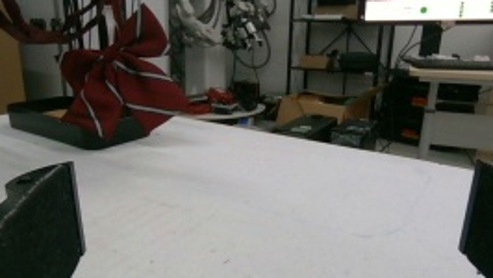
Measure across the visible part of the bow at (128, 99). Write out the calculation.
Actual size ~ 10.7 cm
Edge pixels: (98, 51), (149, 132)
Size in the image = sqrt((149 - 98)**2 + (132 - 51)**2) = 96 px
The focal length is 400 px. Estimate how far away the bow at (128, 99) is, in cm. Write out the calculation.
Depth = focal length * actual size / size in the image = 400 * 10.7 / 96 = 44.6 cm
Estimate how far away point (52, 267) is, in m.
0.084
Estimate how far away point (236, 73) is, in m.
3.667
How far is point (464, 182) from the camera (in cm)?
37.4
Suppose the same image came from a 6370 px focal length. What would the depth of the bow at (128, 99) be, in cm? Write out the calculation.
Depth = focal length * actual size / size in the image = 6370 * 10.7 / 96 = 710.0 cm
